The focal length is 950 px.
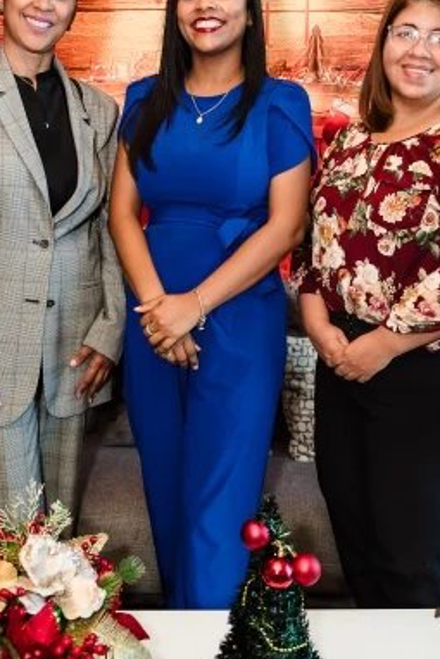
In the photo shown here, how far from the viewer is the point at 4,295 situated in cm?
199

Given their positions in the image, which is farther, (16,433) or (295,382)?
(295,382)

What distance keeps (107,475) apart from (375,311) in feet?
3.32

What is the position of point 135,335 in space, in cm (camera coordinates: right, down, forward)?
(-19, 1, 210)

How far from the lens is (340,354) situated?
1869 millimetres

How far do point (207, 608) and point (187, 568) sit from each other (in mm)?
102

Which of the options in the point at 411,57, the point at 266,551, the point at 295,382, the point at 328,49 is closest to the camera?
the point at 266,551

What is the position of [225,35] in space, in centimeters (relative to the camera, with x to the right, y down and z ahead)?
(1, -62, 195)

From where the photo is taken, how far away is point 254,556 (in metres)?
1.43

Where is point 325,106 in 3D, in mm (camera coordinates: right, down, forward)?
(362, -769, 3215)

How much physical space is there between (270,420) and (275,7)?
1.63 meters

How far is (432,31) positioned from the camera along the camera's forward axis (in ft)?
5.77

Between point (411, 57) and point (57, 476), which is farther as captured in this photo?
point (57, 476)

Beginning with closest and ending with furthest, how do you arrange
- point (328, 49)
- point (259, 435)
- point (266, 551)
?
point (266, 551), point (259, 435), point (328, 49)

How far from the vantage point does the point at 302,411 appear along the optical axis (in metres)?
2.60

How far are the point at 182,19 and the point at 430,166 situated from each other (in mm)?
645

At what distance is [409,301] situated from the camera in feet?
5.69

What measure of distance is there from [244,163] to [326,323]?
14.9 inches

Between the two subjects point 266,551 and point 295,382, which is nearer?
point 266,551

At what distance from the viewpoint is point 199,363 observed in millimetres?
2068

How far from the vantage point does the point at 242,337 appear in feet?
6.75

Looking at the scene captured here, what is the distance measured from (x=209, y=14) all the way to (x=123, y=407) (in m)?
1.23

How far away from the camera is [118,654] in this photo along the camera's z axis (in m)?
1.35
